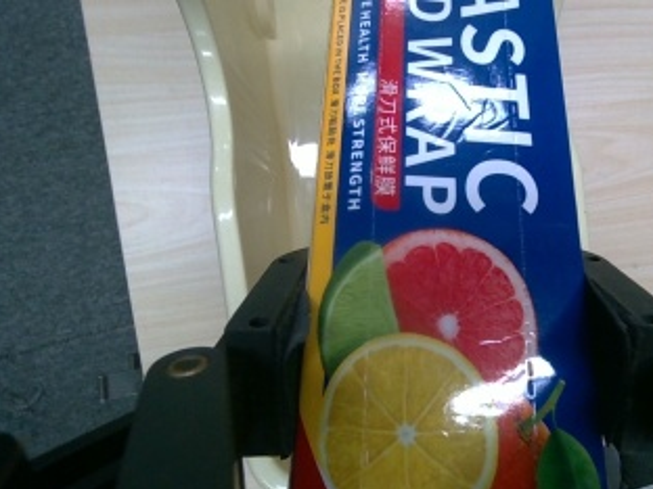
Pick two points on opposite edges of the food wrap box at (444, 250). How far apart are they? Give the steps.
Actual size ≈ 5.3 cm
Edge pixels: (312, 250), (580, 250)
Apparent size = 580 - 312 = 268 px
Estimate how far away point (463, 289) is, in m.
0.085
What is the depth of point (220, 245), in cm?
19.3
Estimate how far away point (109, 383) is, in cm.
92.4
